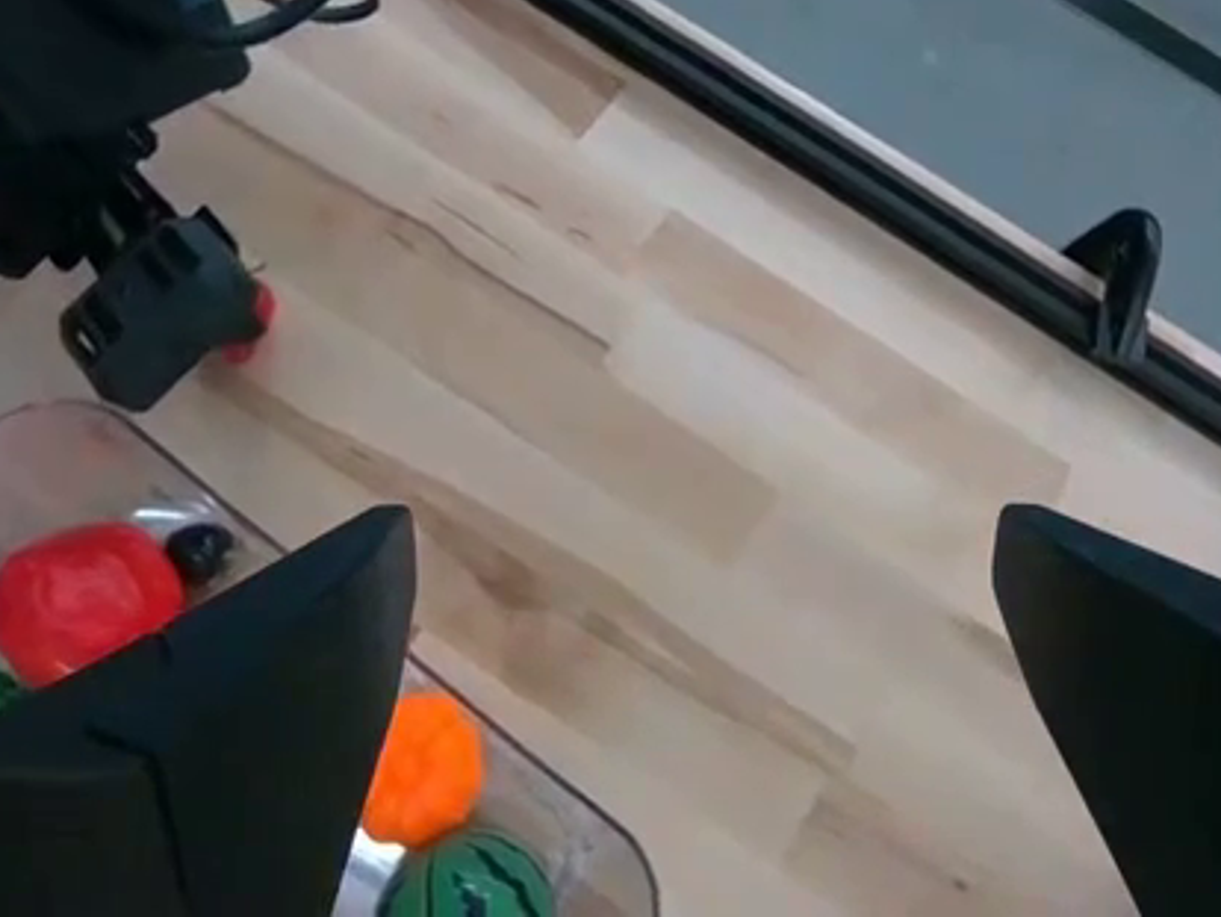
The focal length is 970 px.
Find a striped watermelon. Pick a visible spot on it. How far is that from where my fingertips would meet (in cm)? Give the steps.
Where the fingertips would meet: pixel (736, 550), depth: about 10.9 cm
Striped watermelon: pixel (473, 877), depth: about 31.9 cm
Ahead = object depth - fingertip depth = 31.9 - 10.9 = 21.0 cm
Right of the fingertips: about -6.7 cm
Down from the fingertips: about 14.6 cm
Distance = sqrt(ahead^2 + right^2 + down^2) = sqrt(21.0^2 + (-6.7)^2 + 14.6^2) = 26.4 cm
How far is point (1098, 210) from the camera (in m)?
1.51
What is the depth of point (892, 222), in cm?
46.6
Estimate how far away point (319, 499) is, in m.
0.40
